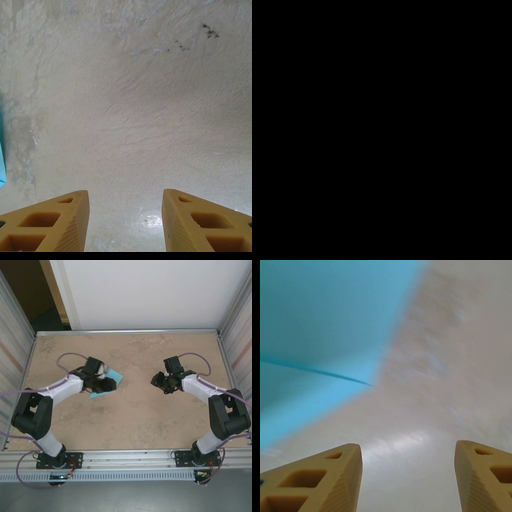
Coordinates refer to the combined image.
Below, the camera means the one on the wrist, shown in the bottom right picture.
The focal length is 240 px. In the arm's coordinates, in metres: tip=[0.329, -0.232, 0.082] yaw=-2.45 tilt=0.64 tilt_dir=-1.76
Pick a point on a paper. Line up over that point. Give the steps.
Paper: pixel (304, 295)
Where the gripper would land: (356, 414)
Gap right in the picture ~ -0.029 m
Gap up in the picture ~ 0.070 m
Picture right, in the arm's axes = (cos(yaw), sin(yaw)) = (cos(-2.45), sin(-2.45)) = (-0.770, -0.638)
Picture up, in the arm's axes = (-sin(yaw), cos(yaw)) = (0.638, -0.770)
Move = gap right * picture right + gap up * picture up = -0.029 * (-0.770, -0.638) + 0.070 * (0.638, -0.770) = (0.067, -0.035) m
New position = tip + move = (0.329, -0.232) + (0.067, -0.035) = (0.396, -0.267) m
Distance to move = sqrt(0.067**2 + (-0.035)**2) = 0.076 m
Already lined up (within 0.02 m)? 0.076 >= 0.02, so no
